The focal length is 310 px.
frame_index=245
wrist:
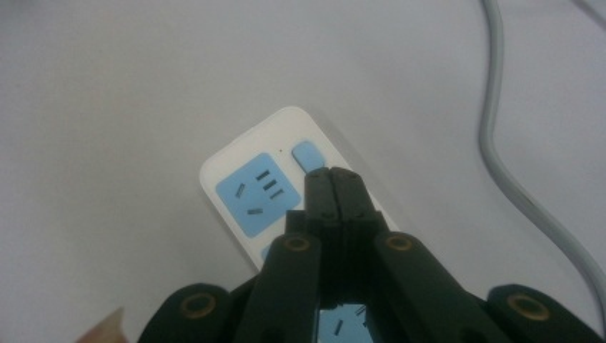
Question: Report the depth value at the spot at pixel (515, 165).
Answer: 19.8 centimeters

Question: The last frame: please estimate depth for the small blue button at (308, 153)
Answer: 16.8 centimeters

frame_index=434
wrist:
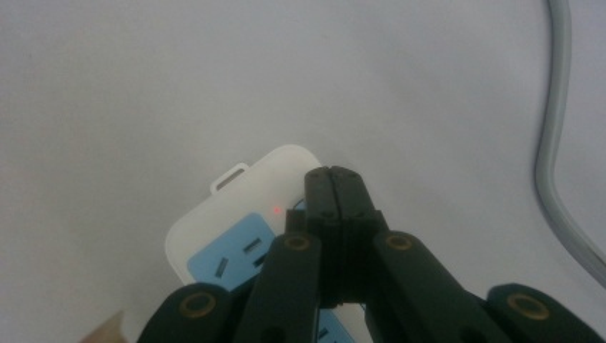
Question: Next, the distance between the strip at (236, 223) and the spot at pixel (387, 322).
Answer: 7.2 centimeters

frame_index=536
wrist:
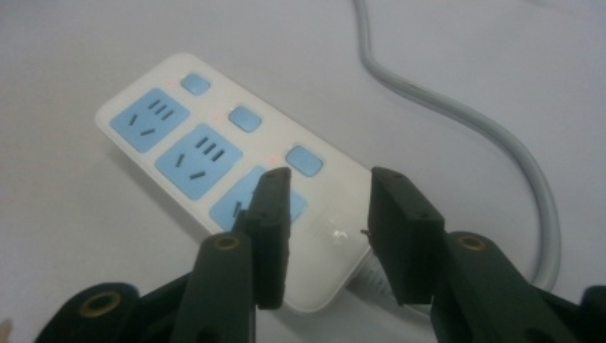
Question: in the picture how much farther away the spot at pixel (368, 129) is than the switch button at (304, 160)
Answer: 4.2 centimeters

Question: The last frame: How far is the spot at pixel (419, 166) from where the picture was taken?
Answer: 18.3 centimeters

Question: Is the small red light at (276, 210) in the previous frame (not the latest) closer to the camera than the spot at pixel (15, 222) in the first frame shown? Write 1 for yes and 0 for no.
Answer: 1

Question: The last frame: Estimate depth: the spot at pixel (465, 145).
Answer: 18.8 centimeters

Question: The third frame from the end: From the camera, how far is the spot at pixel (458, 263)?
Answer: 18.6 centimeters

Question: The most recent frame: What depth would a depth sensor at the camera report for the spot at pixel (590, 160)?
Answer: 18.0 centimeters

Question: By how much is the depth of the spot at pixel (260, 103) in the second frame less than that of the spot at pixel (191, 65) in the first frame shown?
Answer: 5.3 centimeters

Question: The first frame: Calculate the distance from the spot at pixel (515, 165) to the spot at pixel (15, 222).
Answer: 31.1 centimeters

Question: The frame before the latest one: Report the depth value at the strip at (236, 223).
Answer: 12.0 centimeters

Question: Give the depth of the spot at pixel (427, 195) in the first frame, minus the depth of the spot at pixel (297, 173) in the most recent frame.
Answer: 4.3 centimeters

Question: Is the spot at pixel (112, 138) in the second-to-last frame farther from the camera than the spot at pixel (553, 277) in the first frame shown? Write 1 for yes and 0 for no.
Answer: 0

